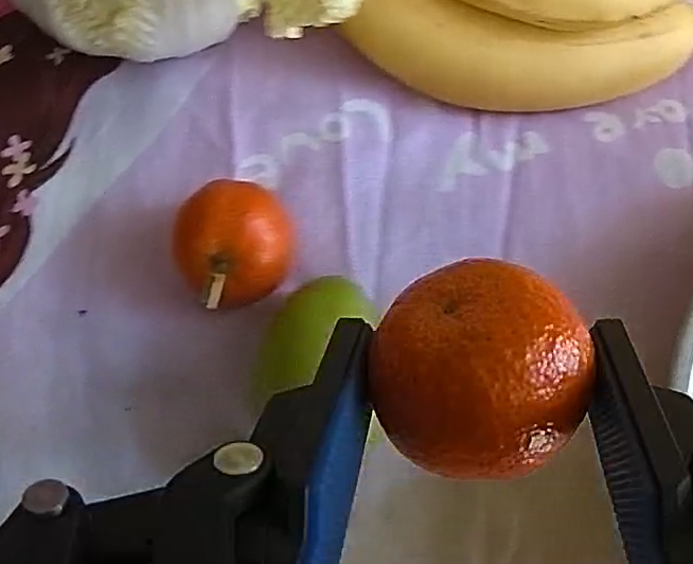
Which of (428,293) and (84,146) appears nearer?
(428,293)

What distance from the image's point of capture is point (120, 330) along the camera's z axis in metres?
0.20

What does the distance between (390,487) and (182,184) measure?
11.8 cm

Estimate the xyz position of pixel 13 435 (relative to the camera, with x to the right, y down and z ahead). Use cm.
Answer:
(-11.1, 5.4, 19.2)

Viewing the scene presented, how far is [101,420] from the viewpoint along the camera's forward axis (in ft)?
0.64

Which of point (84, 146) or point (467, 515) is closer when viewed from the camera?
point (467, 515)

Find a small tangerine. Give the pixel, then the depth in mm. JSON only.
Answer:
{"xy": [234, 241], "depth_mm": 182}

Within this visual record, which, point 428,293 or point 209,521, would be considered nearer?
point 209,521

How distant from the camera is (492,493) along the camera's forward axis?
0.627 feet

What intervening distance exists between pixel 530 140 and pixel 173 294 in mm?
137

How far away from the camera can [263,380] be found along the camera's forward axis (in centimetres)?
17.6

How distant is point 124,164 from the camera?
0.22 m

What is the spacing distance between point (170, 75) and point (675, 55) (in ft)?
0.66

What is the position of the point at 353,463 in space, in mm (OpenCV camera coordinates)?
(0, 30, 103)

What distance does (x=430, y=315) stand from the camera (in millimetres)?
107

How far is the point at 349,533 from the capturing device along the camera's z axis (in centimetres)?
18.8

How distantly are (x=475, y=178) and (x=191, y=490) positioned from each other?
16.5 centimetres

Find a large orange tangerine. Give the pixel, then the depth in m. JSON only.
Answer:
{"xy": [483, 368], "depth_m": 0.101}

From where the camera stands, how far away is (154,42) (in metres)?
0.20
